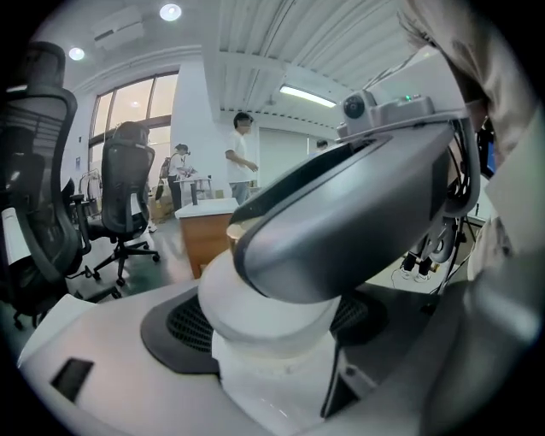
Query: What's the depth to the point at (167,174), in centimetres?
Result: I'd estimate 176.1 centimetres.
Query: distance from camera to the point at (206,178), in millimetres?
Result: Estimated at 2724 millimetres.
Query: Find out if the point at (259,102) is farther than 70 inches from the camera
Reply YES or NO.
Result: YES
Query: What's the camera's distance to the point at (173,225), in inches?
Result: Somewhere near 72.0 inches.
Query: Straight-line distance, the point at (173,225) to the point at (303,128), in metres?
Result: They're about 4.357 metres apart.
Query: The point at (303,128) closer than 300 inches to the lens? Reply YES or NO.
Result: YES
